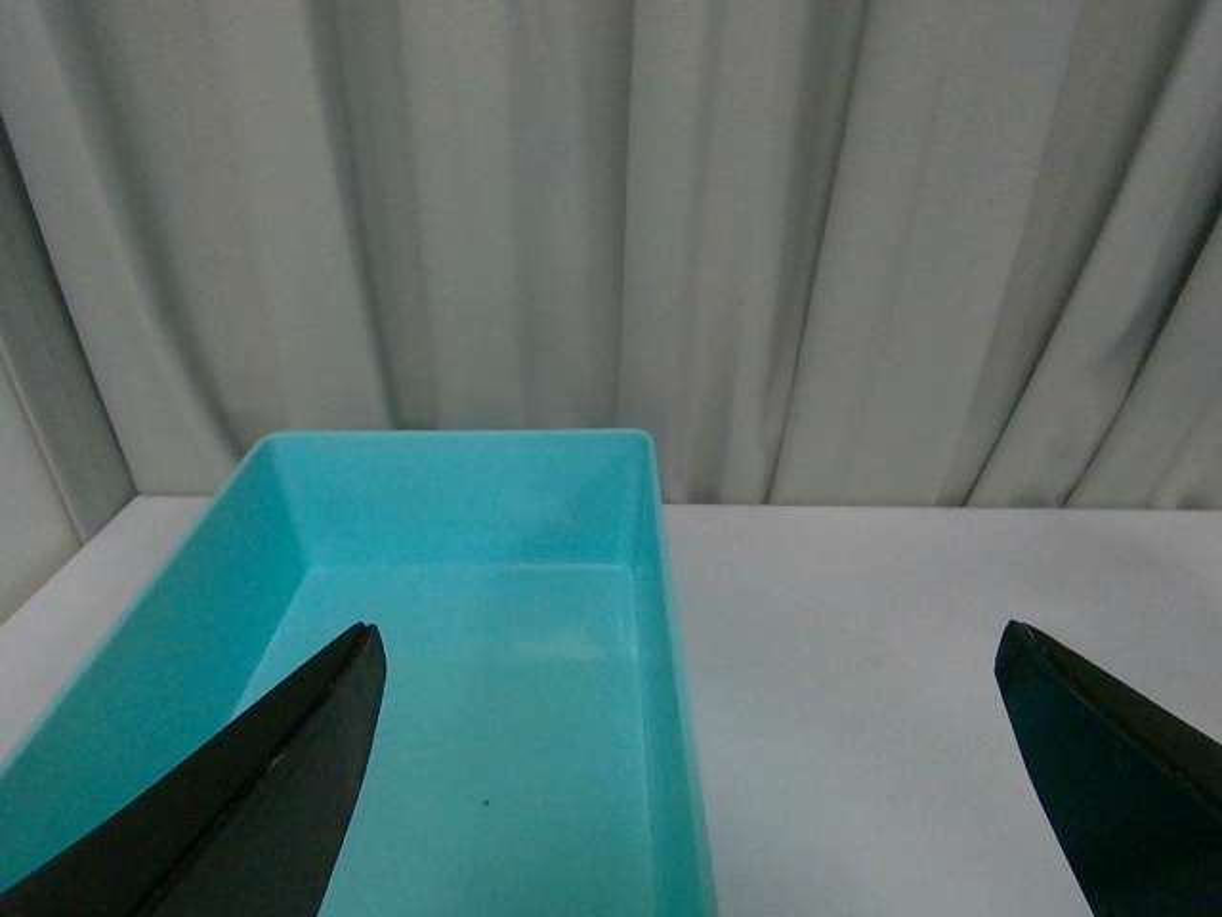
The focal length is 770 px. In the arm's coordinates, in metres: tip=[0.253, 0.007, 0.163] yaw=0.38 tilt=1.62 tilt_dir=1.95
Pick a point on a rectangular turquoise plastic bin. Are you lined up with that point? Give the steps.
Rectangular turquoise plastic bin: pixel (478, 575)
Where the gripper would land if it went straight down: below the image
Offset right in the image ≈ -0.092 m
Offset up in the image ≈ 0.339 m
Image right, in the arm's axes = (cos(yaw), sin(yaw)) = (cos(0.38), sin(0.38)) = (0.929, 0.371)
Image up, in the arm's axes = (-sin(yaw), cos(yaw)) = (-0.371, 0.929)
Move = offset right · image right + offset up · image up = -0.092 · (0.929, 0.371) + 0.339 · (-0.371, 0.929) = (-0.211, 0.281) m
Target = tip + move = (0.253, 0.007) + (-0.211, 0.281) = (0.042, 0.288) m
Distance to move = √((-0.211)² + 0.281²) = 0.351 m
Lined up (within 0.02 m)? 0.351 ≥ 0.02, so no
